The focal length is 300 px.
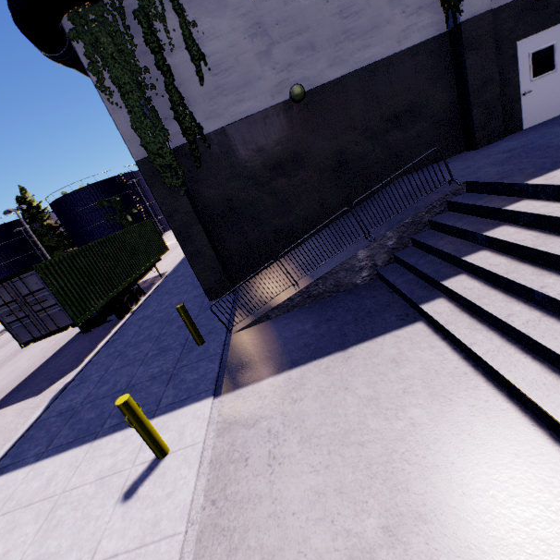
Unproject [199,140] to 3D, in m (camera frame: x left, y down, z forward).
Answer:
(2.50, -4.31, 9.26)

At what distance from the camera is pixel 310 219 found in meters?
10.3

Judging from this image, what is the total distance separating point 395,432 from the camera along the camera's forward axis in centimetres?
358

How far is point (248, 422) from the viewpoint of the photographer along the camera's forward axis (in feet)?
15.3

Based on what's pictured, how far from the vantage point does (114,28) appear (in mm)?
7766

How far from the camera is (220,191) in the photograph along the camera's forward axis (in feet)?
32.1

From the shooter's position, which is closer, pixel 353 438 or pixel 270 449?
pixel 353 438

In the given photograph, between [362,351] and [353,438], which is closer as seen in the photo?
[353,438]

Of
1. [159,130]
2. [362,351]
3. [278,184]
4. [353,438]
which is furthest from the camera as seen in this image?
[278,184]

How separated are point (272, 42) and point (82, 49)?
5046mm

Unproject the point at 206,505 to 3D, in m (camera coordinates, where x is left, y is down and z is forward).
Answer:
(0.91, 2.82, 3.68)

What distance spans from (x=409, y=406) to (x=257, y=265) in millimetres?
7656

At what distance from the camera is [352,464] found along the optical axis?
11.3 ft

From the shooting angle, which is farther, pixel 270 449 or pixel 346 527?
pixel 270 449

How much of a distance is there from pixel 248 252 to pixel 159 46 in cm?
633

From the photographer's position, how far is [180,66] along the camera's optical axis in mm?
8586

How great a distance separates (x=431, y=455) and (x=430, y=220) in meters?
5.30

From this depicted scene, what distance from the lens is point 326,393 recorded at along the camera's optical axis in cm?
459

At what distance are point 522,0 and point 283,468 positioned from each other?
13148 mm

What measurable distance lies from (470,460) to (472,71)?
10.4 metres

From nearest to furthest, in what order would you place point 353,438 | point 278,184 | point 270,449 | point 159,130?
point 353,438 < point 270,449 < point 159,130 < point 278,184

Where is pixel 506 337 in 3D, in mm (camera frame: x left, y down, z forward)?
(-3056, 778, 3912)

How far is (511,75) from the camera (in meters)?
8.90
